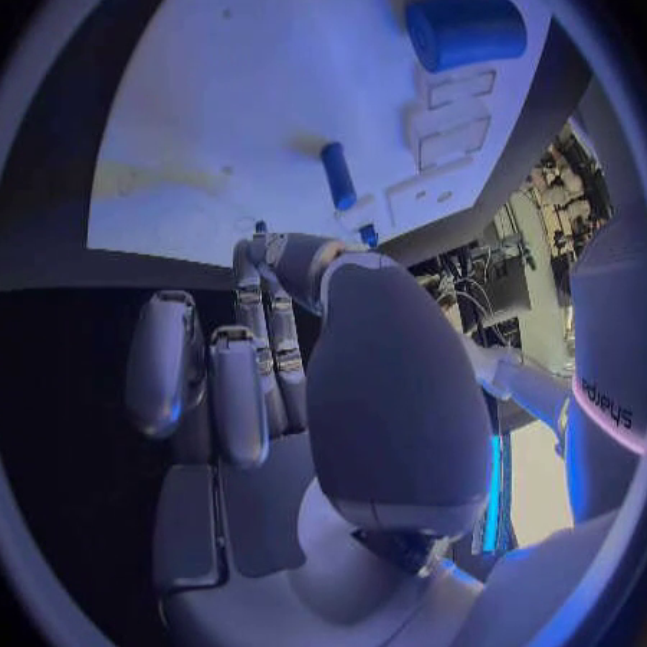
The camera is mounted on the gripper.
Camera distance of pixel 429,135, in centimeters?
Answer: 10.7
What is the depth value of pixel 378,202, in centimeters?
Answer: 20.9
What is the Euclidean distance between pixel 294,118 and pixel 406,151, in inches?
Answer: 4.2
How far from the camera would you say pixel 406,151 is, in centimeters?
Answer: 13.9
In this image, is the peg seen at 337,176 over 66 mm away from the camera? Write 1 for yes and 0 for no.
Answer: 1
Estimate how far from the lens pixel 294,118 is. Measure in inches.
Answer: 3.6
